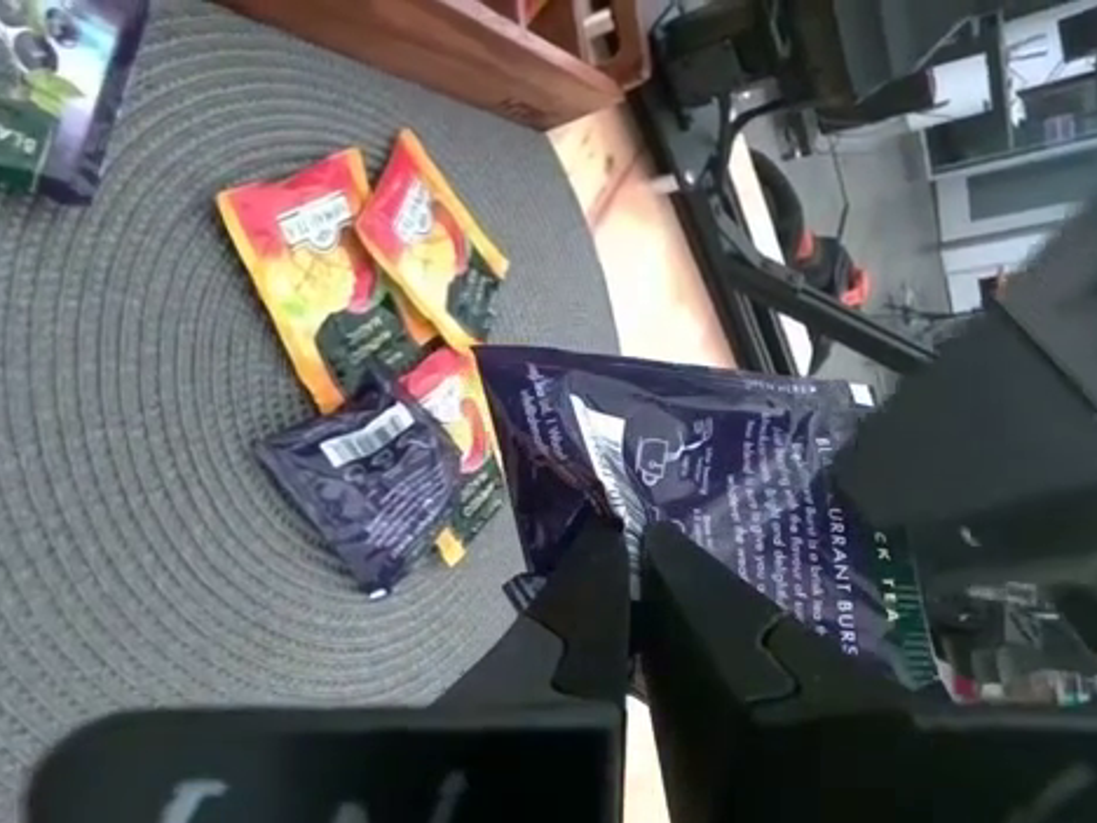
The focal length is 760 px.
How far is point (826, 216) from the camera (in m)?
4.023
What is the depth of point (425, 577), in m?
0.296
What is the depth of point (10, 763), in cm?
17.6
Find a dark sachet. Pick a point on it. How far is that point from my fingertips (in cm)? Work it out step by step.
Where the fingertips would meet: at (634, 561), depth ≈ 11.0 cm
Dark sachet: at (362, 465), depth ≈ 25.6 cm
Ahead = object depth - fingertip depth = 25.6 - 11.0 = 14.6 cm
Right of the fingertips ≈ -7.8 cm
Down from the fingertips ≈ -0.7 cm
Straight-line distance = √(ahead² + right² + down²) = √(14.6² + (-7.8)² + (-0.7)²) = 16.6 cm
